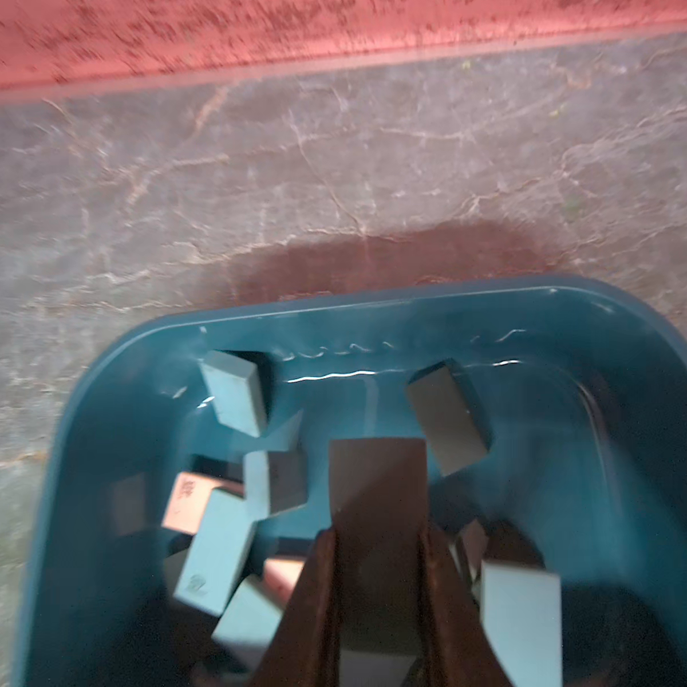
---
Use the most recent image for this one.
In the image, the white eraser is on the left.
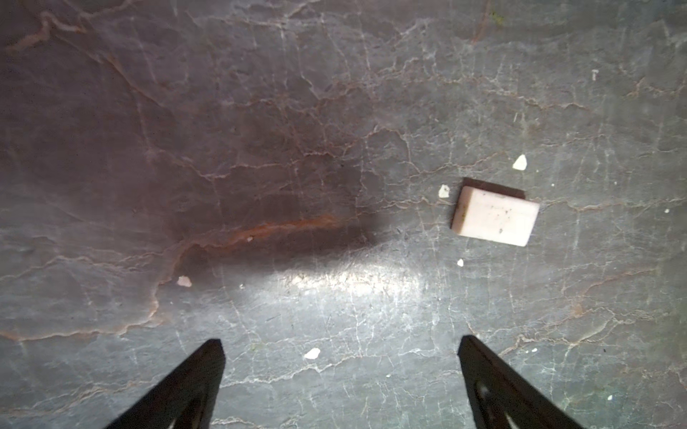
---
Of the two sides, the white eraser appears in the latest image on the right.
